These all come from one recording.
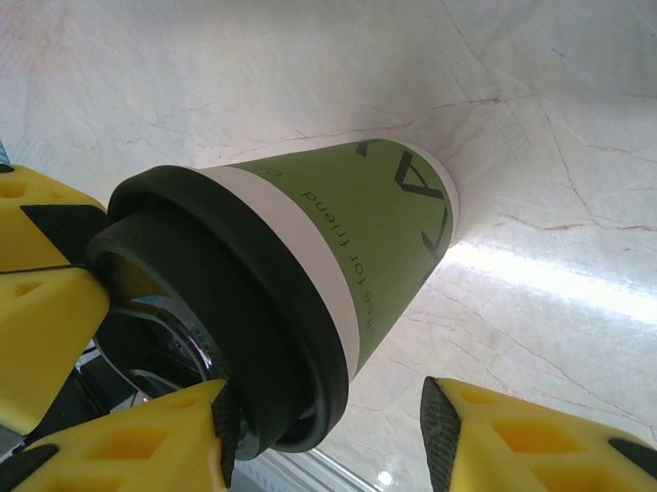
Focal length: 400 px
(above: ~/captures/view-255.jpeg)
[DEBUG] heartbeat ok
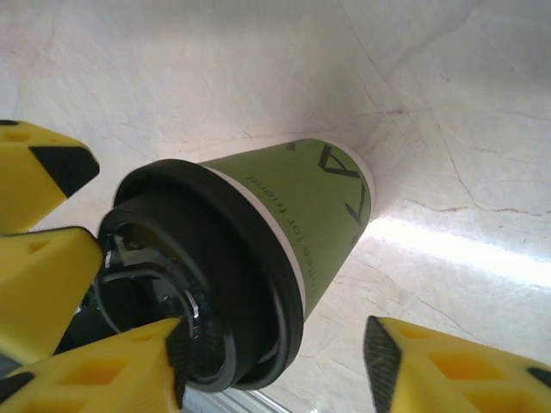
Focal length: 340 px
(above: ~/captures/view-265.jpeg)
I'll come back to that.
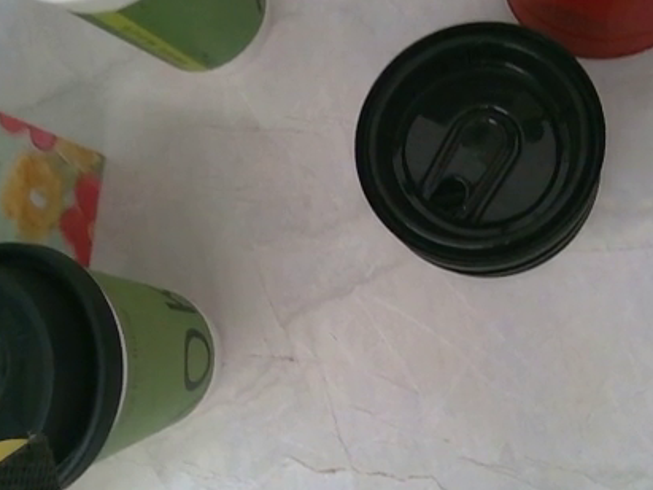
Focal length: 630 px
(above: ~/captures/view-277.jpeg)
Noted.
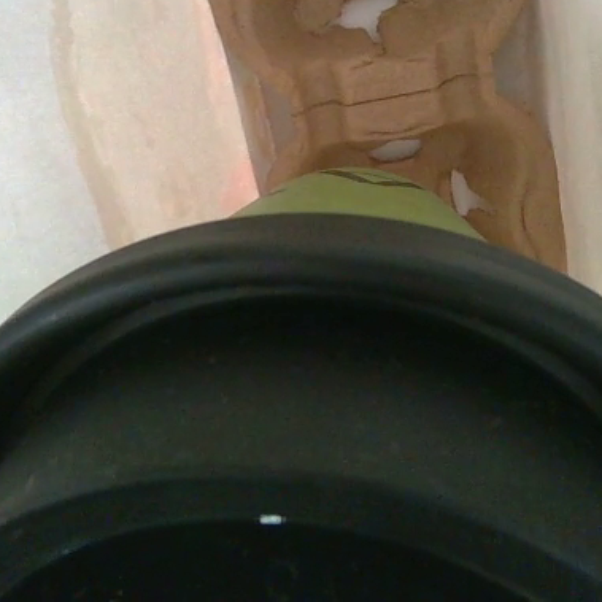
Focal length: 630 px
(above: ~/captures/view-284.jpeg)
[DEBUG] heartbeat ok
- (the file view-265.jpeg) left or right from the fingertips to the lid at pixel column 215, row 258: left
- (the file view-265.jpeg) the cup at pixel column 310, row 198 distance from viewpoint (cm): 13
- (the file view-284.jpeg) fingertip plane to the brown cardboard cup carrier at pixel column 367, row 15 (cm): 9
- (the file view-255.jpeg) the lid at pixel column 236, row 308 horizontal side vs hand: left
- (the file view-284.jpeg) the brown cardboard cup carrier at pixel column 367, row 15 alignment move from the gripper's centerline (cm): right 2, up 5
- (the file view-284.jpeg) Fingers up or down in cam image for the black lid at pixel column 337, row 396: up
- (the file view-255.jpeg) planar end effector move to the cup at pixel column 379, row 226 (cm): right 1, up 3
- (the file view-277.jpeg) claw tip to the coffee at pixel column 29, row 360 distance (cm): 14
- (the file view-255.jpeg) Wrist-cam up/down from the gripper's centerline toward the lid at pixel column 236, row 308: up
